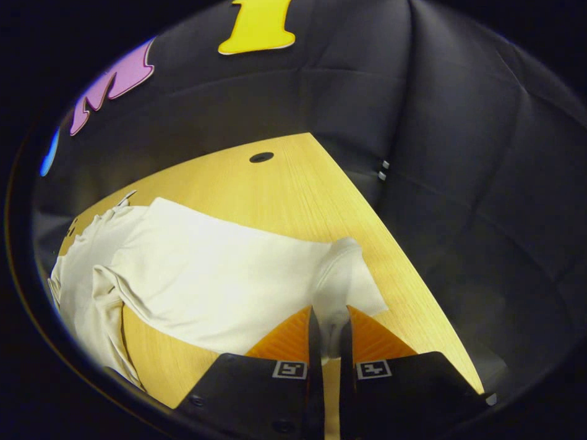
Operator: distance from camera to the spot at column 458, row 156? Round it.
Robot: 27 centimeters
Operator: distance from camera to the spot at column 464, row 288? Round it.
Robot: 32 centimeters
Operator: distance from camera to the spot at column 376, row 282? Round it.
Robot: 15 centimeters
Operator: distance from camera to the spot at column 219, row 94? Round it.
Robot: 36 centimeters
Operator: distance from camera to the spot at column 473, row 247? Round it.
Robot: 29 centimeters
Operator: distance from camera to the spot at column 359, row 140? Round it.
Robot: 48 centimeters
